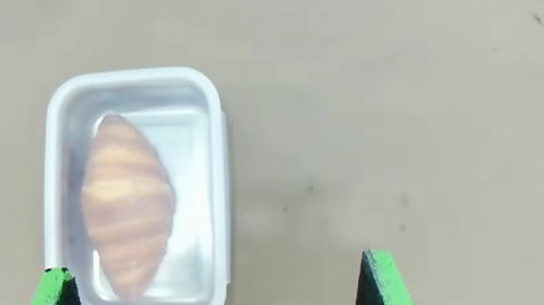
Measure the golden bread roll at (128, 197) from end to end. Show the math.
Physical span ≈ 13.9 cm
Opposite edges: (128, 122), (128, 300)
Apparent span = 300 − 122 = 178 px
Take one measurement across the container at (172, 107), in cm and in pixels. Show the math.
Physical span ≈ 13.6 cm
Opposite edges: (45, 201), (228, 201)
Apparent span = 228 − 45 = 183 px
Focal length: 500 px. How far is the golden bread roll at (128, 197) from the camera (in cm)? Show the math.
Depth = focal length × physical span ÷ apparent span = 500 × 13.9 ÷ 178 = 39.0 cm
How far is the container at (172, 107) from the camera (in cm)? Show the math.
Depth = focal length × physical span ÷ apparent span = 500 × 13.6 ÷ 183 = 37.2 cm
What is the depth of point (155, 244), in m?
0.37
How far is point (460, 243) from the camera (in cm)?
36.8
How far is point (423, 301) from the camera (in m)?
0.37
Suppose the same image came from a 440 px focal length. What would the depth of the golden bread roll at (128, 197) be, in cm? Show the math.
Depth = focal length × physical span ÷ apparent span = 440 × 13.9 ÷ 178 = 34.4 cm
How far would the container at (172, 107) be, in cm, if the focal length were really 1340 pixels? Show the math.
Depth = focal length × physical span ÷ apparent span = 1340 × 13.6 ÷ 183 = 99.6 cm
